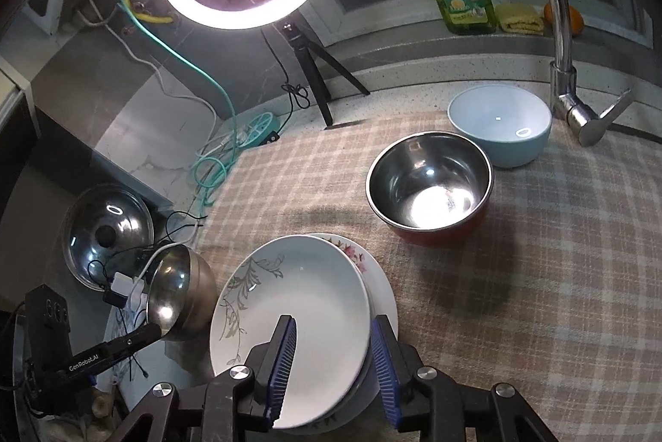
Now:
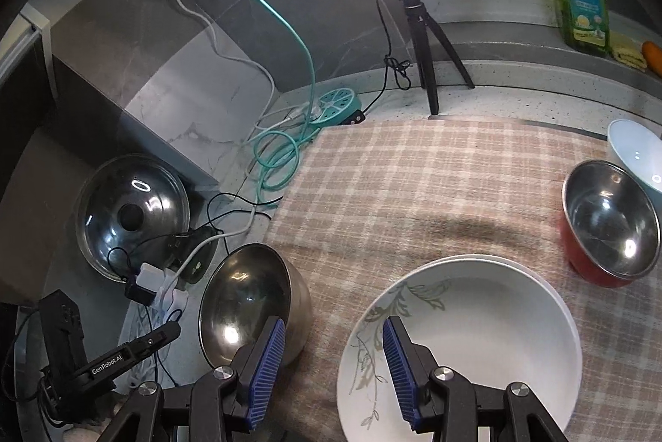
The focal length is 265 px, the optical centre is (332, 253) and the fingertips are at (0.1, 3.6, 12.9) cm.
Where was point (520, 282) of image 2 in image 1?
[323, 248]
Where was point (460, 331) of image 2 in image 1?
[295, 292]
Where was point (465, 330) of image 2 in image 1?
[297, 291]
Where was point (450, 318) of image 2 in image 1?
[288, 283]
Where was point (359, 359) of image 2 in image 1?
[227, 316]
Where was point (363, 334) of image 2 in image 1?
[229, 297]
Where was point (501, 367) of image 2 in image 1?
[324, 319]
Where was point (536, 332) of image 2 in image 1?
[344, 288]
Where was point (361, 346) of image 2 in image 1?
[228, 306]
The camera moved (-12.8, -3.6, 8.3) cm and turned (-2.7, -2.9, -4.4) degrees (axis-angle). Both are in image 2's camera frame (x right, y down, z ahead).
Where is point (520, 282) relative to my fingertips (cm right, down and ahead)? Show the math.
In image 1: (323, 248)
Lens distortion: too large to triangulate
Depth by eye ≈ 15.3 cm
Right of the camera ≈ 13.3 cm
Down from the camera ≈ 2.0 cm
From the fingertips = (right, down, depth) − fingertips = (13.3, 2.0, 15.3) − (0.1, 3.6, 12.9) = (13.2, -1.6, 2.4) cm
Between the fingers? no
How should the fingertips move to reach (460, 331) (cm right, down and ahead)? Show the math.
In image 1: (295, 292)
Lens distortion: too large to triangulate
Depth by eye ≈ 18.4 cm
Right of the camera ≈ 10.0 cm
Down from the camera ≈ 6.0 cm
From the fingertips = (right, down, depth) − fingertips = (10.0, 6.0, 18.4) − (0.1, 3.6, 12.9) = (9.9, 2.4, 5.5) cm
Between the fingers? no
